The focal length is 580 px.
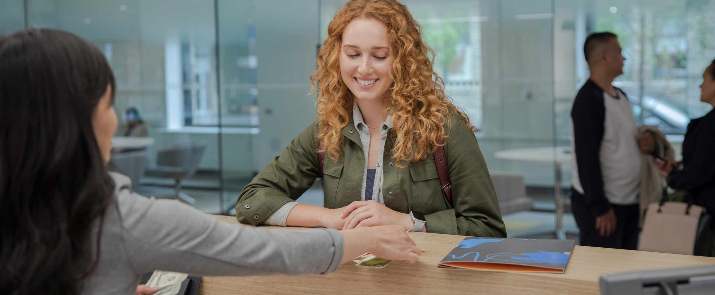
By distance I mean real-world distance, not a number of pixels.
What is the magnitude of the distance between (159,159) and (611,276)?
5634mm

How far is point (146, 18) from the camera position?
18.8ft

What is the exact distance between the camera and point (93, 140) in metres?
1.01

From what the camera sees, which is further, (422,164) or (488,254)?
(422,164)

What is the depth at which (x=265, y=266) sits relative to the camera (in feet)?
3.72

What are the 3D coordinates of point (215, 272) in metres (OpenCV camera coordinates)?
(-0.27, 0.24, 1.11)

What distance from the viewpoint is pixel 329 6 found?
5.29 meters

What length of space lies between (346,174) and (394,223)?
322 millimetres

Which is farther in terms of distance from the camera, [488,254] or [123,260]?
[488,254]

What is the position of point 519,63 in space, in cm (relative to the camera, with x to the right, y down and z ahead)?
(135, -70, 484)

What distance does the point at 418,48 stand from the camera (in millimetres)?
2127

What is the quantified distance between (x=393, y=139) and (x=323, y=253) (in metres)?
0.92

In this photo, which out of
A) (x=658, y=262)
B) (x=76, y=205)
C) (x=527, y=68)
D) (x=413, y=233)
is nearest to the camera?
(x=76, y=205)

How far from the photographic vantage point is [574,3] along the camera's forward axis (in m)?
4.63

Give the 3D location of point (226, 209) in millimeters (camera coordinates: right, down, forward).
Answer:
(-1345, 634, 5953)

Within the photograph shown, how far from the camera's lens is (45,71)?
3.15 feet

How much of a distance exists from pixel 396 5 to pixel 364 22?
0.52 ft

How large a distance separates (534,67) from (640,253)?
3.49 m

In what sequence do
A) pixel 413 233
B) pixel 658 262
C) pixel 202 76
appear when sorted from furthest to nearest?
pixel 202 76 → pixel 413 233 → pixel 658 262

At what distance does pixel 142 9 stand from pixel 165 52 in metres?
0.46

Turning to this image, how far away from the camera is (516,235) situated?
5.23 meters

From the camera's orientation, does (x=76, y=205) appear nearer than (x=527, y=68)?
Yes

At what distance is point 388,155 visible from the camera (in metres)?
2.05
